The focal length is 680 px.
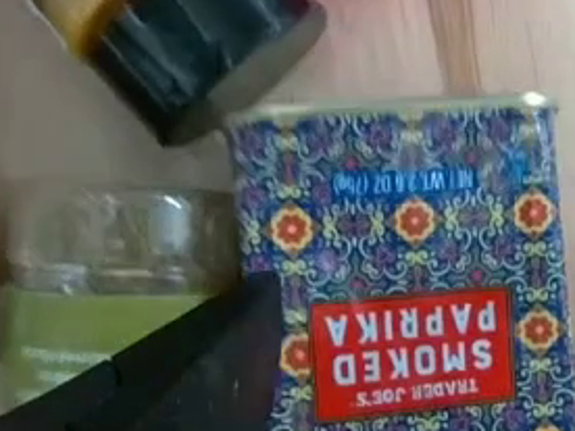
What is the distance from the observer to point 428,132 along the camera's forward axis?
0.119 metres

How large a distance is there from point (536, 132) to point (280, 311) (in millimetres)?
56

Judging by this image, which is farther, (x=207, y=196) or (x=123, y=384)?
(x=207, y=196)

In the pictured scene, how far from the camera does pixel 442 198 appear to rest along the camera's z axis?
4.71 inches

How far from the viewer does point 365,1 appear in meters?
0.167

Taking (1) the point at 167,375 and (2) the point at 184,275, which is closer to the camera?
(1) the point at 167,375

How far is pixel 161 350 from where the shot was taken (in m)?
0.081

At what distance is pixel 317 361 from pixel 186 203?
38 millimetres

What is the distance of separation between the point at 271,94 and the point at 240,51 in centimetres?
4.2

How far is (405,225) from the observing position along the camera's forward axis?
120mm

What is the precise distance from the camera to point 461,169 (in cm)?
11.9

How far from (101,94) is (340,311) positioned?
0.274 feet

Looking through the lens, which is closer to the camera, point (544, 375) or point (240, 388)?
point (240, 388)

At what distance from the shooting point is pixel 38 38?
168 mm

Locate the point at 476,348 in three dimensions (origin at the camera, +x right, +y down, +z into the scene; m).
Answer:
(0.034, 0.024, 0.119)

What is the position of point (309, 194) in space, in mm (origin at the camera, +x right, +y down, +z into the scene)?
(4, -4, 121)

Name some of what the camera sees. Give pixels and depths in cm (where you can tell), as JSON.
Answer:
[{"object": "dark cap", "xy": [211, 30], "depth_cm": 12.4}, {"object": "glass jar", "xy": [105, 267]}]

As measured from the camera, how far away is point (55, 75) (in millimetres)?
168
